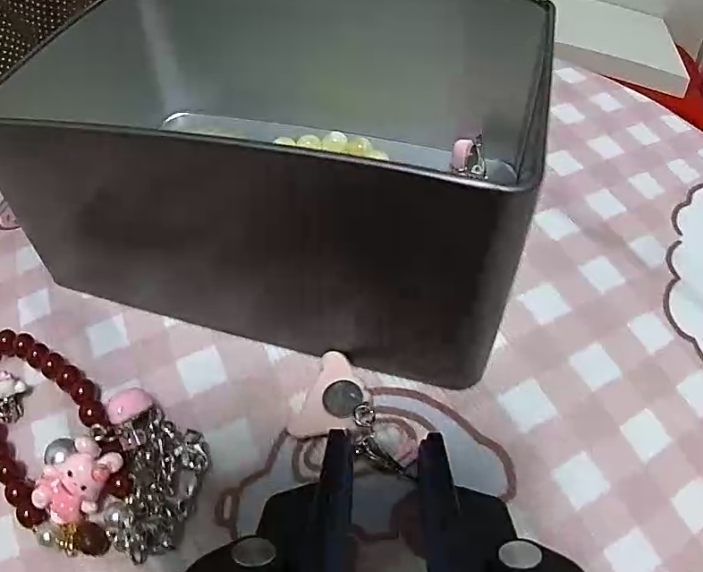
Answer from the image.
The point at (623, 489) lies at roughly 12cm from the camera.
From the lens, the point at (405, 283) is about 11cm away.
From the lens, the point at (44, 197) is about 13cm away.
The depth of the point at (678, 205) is 18cm.
